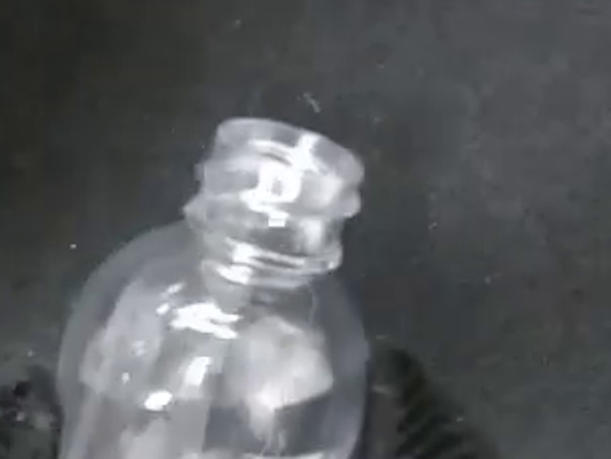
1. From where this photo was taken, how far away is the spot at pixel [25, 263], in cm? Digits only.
13.1
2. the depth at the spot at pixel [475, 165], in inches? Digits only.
5.0
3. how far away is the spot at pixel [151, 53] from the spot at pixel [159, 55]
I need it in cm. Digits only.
0.1
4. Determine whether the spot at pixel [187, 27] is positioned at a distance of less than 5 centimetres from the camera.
No.
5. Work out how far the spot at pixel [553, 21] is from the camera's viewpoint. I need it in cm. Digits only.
11.9
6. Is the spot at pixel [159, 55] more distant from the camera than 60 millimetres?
Yes.
